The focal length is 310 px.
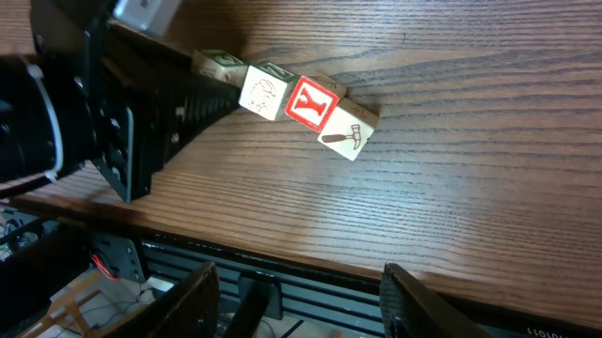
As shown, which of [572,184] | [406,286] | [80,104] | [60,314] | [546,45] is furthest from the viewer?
[60,314]

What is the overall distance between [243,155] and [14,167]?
0.167 metres

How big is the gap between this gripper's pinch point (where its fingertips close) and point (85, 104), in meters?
0.132

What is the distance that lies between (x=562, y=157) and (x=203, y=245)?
32.8 centimetres

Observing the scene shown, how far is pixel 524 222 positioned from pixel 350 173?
133 mm

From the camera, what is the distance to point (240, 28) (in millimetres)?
232

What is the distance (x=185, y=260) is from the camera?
0.340m

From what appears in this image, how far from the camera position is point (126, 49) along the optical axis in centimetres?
16.2

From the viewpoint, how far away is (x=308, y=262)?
30.8cm

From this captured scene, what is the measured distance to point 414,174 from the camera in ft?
0.773

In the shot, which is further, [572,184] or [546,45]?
[572,184]

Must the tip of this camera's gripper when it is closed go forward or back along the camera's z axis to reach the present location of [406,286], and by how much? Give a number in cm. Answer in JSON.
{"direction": "back", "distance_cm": 2.0}

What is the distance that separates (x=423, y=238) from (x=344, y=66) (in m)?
0.156

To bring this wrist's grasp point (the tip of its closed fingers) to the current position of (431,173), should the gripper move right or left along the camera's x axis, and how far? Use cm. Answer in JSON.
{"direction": "right", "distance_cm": 10.1}

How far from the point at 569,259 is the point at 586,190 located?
2.31 inches

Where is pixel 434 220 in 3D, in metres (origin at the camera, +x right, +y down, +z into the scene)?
(0.110, 0.042, 0.246)

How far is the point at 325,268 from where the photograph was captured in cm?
30.3

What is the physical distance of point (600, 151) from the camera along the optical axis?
19.1cm

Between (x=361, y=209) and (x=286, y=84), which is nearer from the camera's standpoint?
(x=286, y=84)

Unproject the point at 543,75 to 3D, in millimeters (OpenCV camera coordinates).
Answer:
(149, -56, 184)

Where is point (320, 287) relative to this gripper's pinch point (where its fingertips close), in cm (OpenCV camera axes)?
(2.2, 8.1, 20.0)

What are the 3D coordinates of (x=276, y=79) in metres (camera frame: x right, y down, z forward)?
(-0.015, -0.060, 0.208)

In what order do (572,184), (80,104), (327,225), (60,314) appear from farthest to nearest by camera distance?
(60,314)
(327,225)
(572,184)
(80,104)

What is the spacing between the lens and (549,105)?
0.189m

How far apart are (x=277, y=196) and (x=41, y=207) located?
35.2cm

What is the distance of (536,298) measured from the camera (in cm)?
24.5

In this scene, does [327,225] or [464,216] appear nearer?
[464,216]
